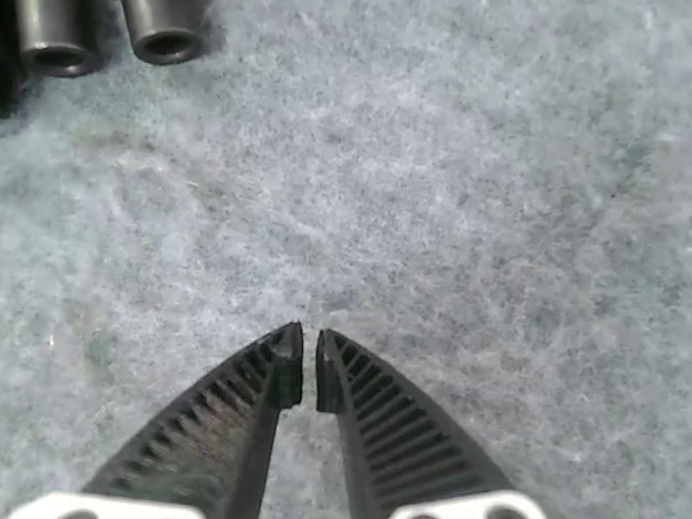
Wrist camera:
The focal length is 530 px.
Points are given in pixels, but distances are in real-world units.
Operator: Measure how far the spot at (4, 22) and the spot at (315, 127) are from each other. A rough figure will do.
Robot: Just about 8 centimetres.
Operator: What is the distance between the camera and the spot at (0, 235)? A rough figure will do.
Robot: Close to 14 centimetres.
Operator: Can you tell how far the spot at (382, 417) is from the camera? A rough figure will do.
Robot: 10 centimetres or so.
Operator: What depth would a depth sensor at the camera report for the spot at (203, 397)? A rough figure will do.
Robot: The spot at (203, 397) sits about 10 centimetres away.
Operator: Depth estimate for the spot at (4, 22), please. A rough figure will do.
Robot: Roughly 13 centimetres from the viewpoint.
Operator: Along the viewing direction, how far away is the spot at (315, 127)? A rough figure will do.
Robot: Around 14 centimetres.
Operator: Report the depth value at the spot at (268, 17). A rough figure will do.
Robot: 15 centimetres, roughly.
